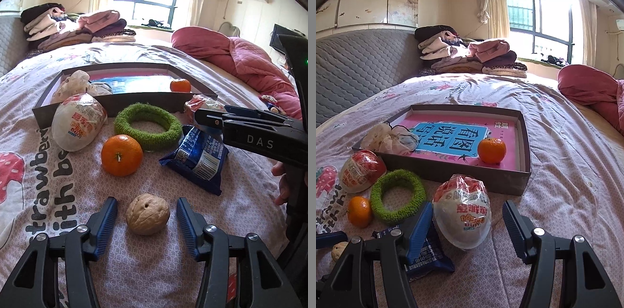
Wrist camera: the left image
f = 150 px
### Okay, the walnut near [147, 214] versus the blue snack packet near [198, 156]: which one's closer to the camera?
walnut

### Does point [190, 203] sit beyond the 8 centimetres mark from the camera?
Yes

